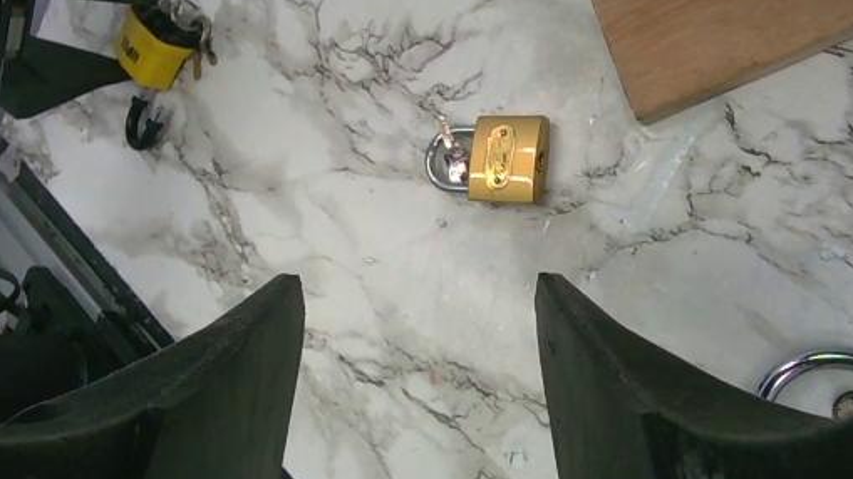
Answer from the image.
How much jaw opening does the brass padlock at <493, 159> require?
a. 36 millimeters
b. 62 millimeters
a

